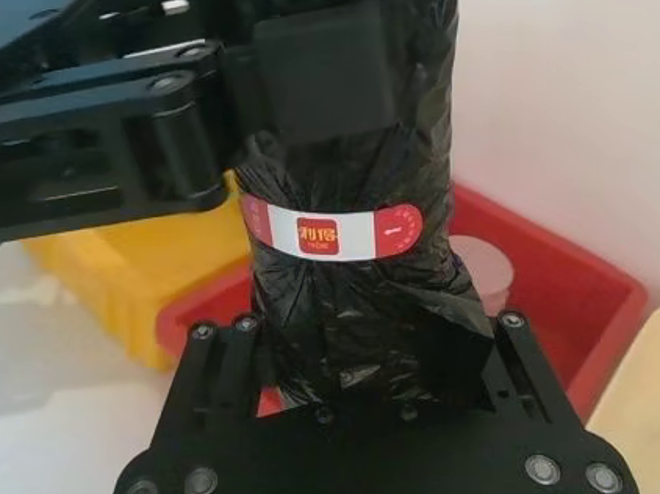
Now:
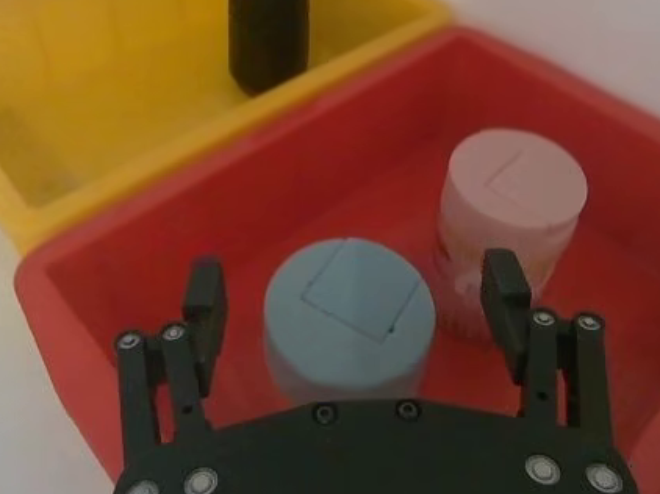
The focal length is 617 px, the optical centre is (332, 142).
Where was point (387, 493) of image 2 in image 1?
on the gripper
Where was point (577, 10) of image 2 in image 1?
[497, 160]
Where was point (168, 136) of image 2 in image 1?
[198, 243]
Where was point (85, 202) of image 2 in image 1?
[192, 278]
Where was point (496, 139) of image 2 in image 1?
[455, 242]
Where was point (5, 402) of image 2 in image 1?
[108, 435]
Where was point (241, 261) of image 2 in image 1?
hidden
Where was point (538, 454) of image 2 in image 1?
on the gripper
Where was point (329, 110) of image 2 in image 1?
hidden
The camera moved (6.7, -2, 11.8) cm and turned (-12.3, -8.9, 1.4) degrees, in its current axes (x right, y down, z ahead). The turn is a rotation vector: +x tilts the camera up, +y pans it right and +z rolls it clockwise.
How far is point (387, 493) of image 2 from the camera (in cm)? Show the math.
Match in image 1: it moves with the camera, so can't triangulate
Estimated depth: about 9.9 cm
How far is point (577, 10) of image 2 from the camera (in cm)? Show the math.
Match in image 1: (497, 160)
Lens distortion: small
Corrected for the turn = (497, 160) rotated by (12.3, 8.9, -1.4) degrees = (608, 17)
Parallax in x = 608 - 577 = 31 px
Pixels from centre = 608 - 332 = 276 px
Depth = (focal length * move right - pixels from centre * move ahead) / parallax = (617 * 6.7 - 276 * 11.8) / 31 = (4133.9 - 3256.8) / 31 = 877.1 / 31 = 28.3 cm
